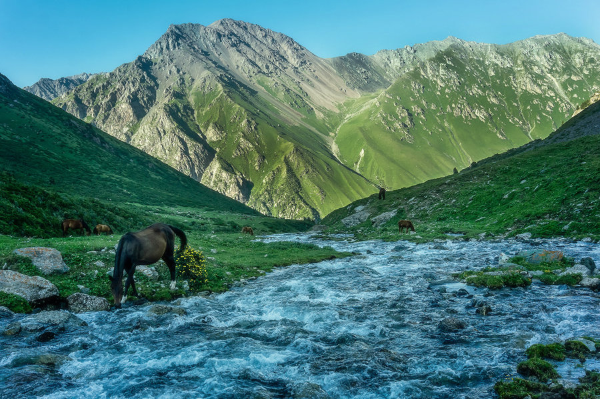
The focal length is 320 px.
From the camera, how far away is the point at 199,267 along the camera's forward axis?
75.1 feet

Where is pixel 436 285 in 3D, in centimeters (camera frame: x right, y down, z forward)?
(940, 595, 2189)

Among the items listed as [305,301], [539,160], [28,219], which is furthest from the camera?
[539,160]

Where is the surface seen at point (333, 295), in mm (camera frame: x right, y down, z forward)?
(2236, 6397, 21078)

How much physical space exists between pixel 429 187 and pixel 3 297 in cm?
7350

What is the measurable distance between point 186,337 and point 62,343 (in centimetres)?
481

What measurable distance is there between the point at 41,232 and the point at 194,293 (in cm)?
2345

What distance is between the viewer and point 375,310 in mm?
17594

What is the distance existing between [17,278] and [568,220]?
48167 millimetres

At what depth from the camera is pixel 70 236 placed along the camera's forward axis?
3466 centimetres

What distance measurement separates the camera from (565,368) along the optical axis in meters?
9.87

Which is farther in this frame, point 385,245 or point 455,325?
point 385,245

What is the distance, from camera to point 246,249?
42906 millimetres

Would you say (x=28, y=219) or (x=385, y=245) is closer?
(x=28, y=219)

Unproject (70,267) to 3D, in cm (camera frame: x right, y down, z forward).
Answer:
(-1484, 437, 2052)

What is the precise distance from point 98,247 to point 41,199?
20296mm

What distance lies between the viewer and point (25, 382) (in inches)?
392

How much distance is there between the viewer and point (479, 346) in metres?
12.2

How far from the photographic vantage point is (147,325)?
15.3 m

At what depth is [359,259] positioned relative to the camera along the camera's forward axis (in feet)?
118

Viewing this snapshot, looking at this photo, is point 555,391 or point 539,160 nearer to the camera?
point 555,391

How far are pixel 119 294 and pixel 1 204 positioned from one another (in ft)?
82.4

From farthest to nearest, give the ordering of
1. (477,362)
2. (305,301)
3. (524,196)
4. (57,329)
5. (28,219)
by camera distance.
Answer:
(524,196) → (28,219) → (305,301) → (57,329) → (477,362)
